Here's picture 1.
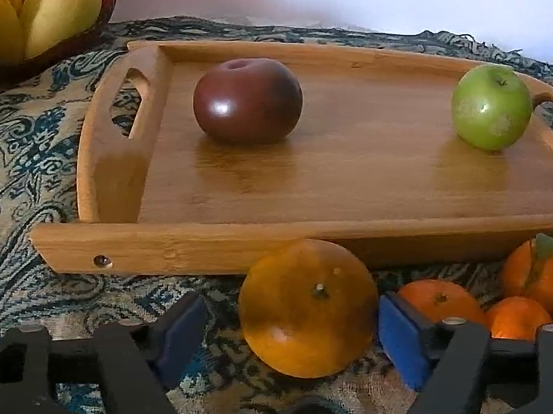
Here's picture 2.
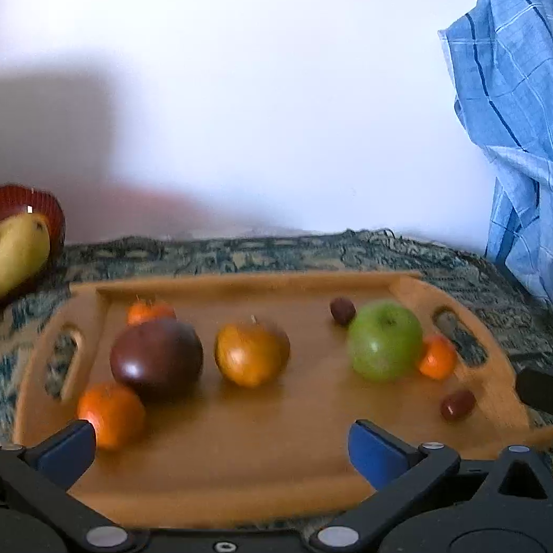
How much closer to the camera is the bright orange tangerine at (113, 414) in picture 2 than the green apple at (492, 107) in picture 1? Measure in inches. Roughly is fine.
2 inches

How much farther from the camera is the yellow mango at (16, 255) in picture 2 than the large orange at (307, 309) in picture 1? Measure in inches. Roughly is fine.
9 inches

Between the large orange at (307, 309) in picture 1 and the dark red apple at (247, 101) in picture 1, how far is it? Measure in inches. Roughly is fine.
Roughly 6 inches

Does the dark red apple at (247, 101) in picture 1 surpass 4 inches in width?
No

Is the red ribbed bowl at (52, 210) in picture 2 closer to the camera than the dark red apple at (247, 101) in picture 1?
No

